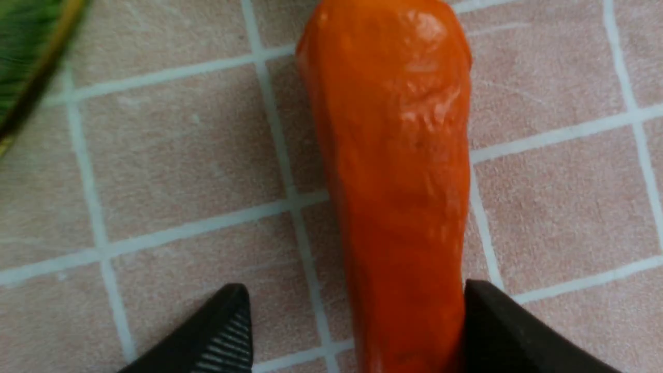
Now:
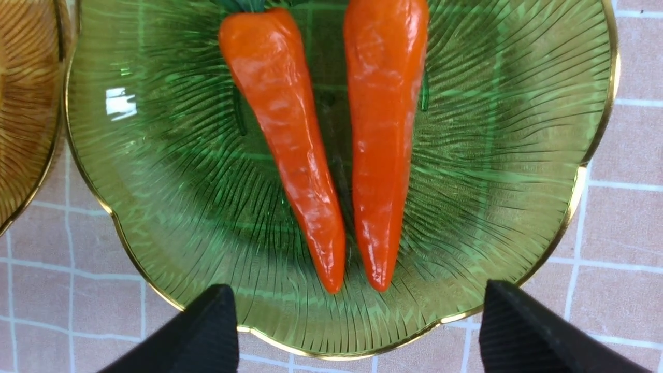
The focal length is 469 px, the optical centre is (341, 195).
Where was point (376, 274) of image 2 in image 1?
out of view
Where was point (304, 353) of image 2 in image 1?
out of view
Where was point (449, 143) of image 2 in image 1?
out of view
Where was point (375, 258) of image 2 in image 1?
out of view
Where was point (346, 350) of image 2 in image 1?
out of view
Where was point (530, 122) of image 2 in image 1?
out of view
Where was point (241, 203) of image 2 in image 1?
out of view
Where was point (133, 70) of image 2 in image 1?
out of view
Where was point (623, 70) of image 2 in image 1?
out of view
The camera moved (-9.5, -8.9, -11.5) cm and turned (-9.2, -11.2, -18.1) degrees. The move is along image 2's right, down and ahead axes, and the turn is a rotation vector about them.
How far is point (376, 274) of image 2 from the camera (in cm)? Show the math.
Match in image 1: out of view, so can't triangulate
Estimated depth ≈ 24.1 cm
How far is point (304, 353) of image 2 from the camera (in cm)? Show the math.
Match in image 1: out of view, so can't triangulate
Estimated depth ≈ 24.1 cm
